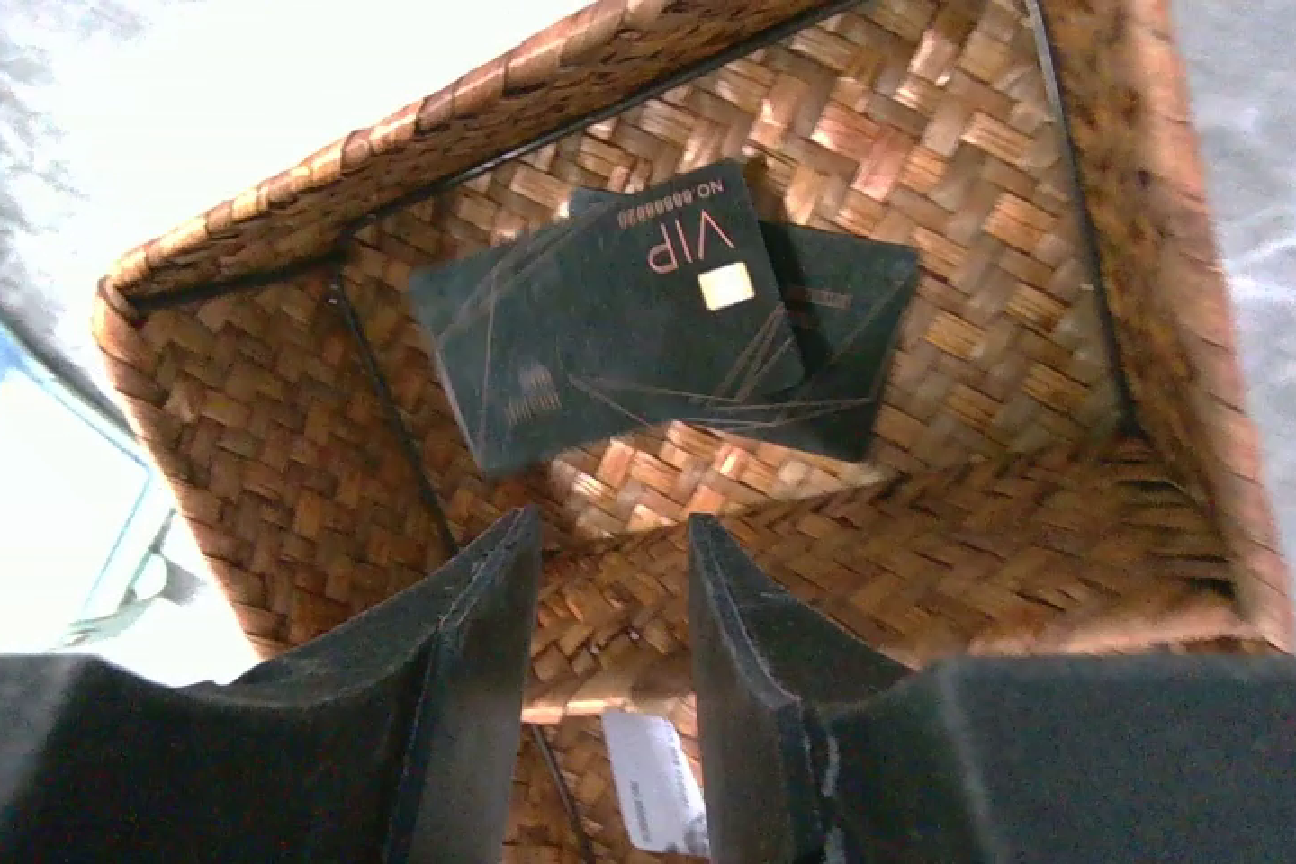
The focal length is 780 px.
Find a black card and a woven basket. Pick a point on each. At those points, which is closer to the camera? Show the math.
Black card: pixel (616, 310), depth ≈ 19.0 cm
Woven basket: pixel (1046, 522), depth ≈ 15.1 cm
Depths: 15.1 < 19.0
Closer to the camera: woven basket
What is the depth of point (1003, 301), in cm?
17.4
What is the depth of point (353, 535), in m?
0.212
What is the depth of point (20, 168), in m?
0.256
